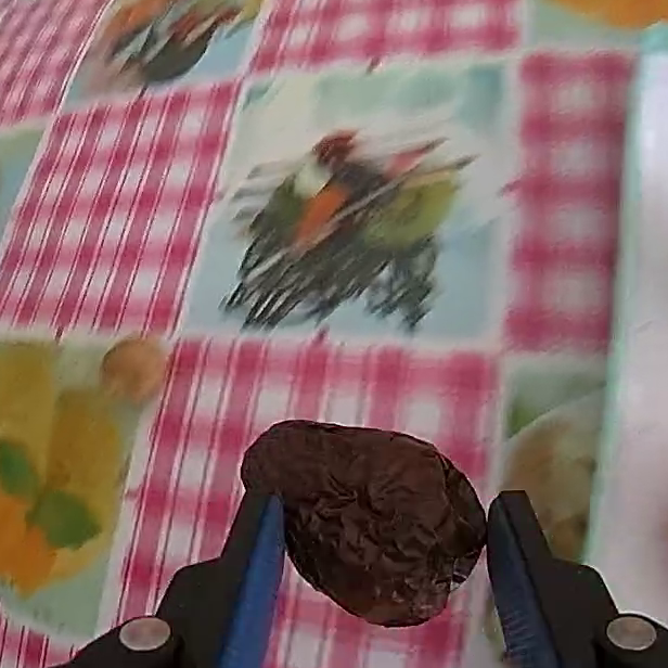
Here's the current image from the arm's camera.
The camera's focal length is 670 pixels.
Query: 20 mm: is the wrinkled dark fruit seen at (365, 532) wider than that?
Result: Yes.
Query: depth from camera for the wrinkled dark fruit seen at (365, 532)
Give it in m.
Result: 0.11
